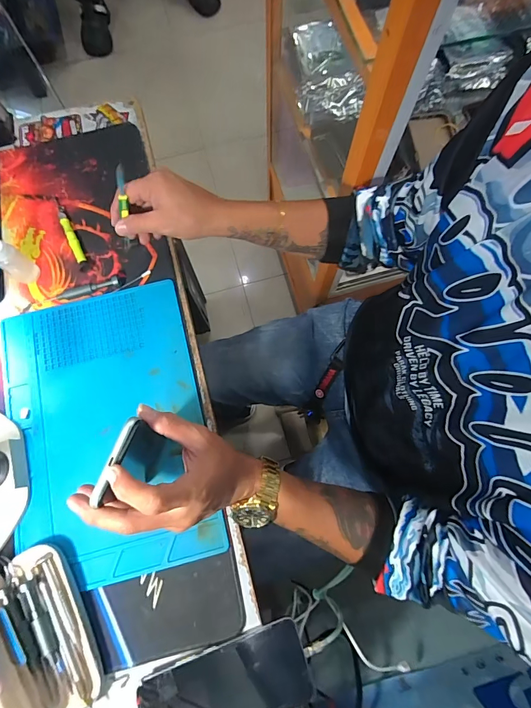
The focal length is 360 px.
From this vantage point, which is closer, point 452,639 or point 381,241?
point 381,241

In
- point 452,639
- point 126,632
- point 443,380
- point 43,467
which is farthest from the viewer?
point 452,639

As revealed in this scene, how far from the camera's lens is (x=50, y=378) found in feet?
1.49

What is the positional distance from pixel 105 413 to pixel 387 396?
0.34 meters

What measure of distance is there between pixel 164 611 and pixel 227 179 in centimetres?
149.7

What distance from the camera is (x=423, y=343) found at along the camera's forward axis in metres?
0.36

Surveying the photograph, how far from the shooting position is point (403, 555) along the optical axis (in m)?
0.36

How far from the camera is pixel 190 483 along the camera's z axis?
0.30 m

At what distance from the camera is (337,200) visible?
0.48 metres

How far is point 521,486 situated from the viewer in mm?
256

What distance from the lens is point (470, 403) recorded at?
0.31 metres

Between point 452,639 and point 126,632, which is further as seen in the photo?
point 452,639

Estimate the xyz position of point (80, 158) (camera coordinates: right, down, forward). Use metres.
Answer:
(-0.275, -0.291, 0.541)

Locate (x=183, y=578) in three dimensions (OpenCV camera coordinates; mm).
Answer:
(-90, 245, 396)

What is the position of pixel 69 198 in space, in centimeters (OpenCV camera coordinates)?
(-28.3, -22.5, 52.3)

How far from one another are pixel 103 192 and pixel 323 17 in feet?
1.84

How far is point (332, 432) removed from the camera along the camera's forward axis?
60.2 cm

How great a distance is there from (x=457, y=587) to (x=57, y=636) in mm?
396

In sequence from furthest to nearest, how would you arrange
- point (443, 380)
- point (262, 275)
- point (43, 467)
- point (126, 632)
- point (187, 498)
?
point (262, 275) > point (43, 467) > point (126, 632) > point (443, 380) > point (187, 498)

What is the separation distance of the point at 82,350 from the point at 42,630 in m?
0.30

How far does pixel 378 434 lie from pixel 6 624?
1.472 feet

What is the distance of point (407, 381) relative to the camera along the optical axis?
0.39 meters

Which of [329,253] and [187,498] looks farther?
[329,253]
